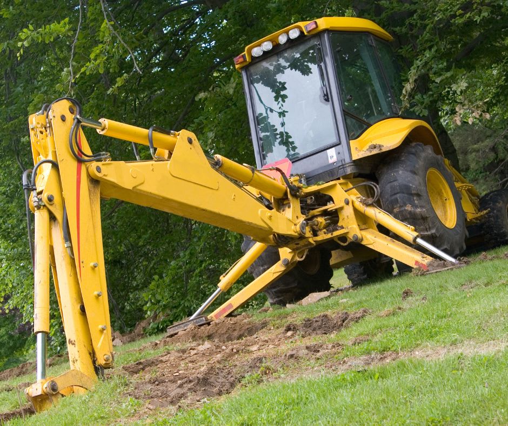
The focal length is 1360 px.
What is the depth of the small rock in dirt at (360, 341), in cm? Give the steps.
Opposite edges: (349, 342), (369, 338)
Actual size ≈ 14.3 cm
Size in the image = sqrt((369 - 349)^2 + (342 - 338)^2) = 20 px
Distance = focal length * actual size / size in the image = 1360 * 14.3 / 20 = 972.4 cm
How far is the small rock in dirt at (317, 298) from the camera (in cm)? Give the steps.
Opposite edges: (300, 302), (331, 292)
Actual size ≈ 38.5 cm
Size in the image = sqrt((331 - 300)^2 + (302 - 292)^2) = 33 px
Distance = focal length * actual size / size in the image = 1360 * 38.5 / 33 = 1586.7 cm
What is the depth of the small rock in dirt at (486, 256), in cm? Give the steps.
Opposite edges: (477, 257), (494, 257)
Actual size ≈ 18.6 cm
Size in the image = 494 - 477 = 17 px
Distance = focal length * actual size / size in the image = 1360 * 18.6 / 17 = 1488.0 cm
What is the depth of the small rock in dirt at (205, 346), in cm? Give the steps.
Opposite edges: (196, 348), (213, 343)
Actual size ≈ 15.3 cm
Size in the image = sqrt((213 - 196)^2 + (348 - 343)^2) = 18 px
Distance = focal length * actual size / size in the image = 1360 * 15.3 / 18 = 1156.0 cm
